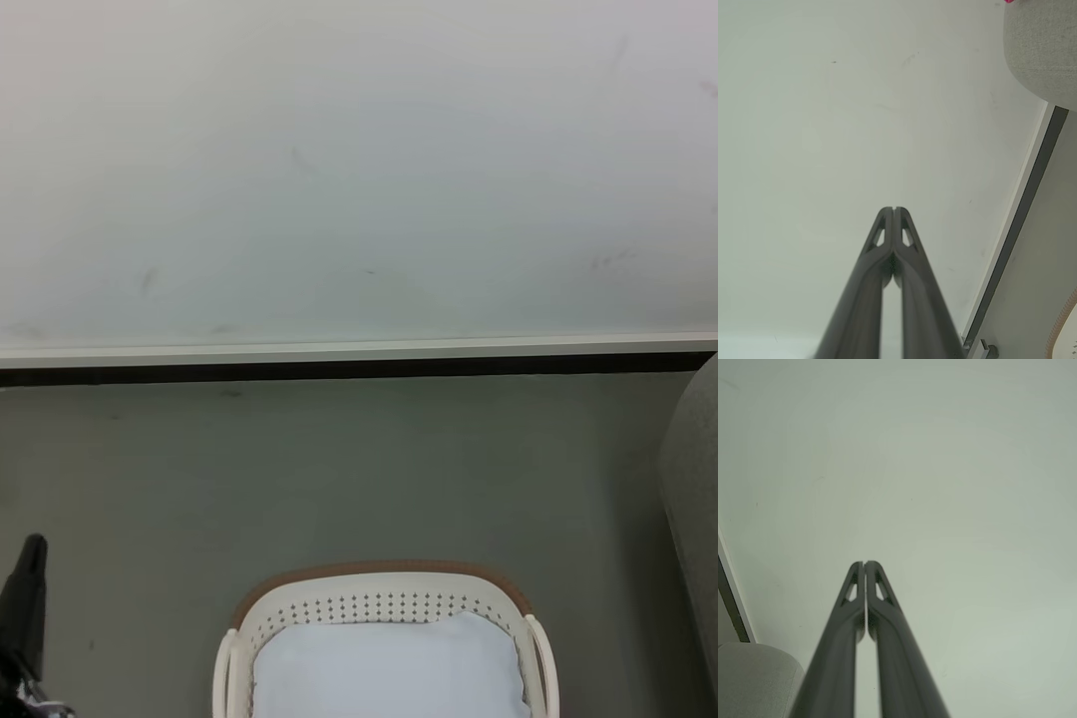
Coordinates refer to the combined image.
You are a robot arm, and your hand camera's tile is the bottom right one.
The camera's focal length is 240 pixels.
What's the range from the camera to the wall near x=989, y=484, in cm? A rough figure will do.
66 centimetres

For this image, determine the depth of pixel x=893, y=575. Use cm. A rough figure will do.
77 centimetres

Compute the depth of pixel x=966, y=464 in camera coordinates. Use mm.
631 millimetres

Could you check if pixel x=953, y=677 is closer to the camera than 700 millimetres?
No

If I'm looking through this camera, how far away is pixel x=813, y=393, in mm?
517 millimetres

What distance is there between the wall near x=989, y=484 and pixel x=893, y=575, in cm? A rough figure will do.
37 centimetres

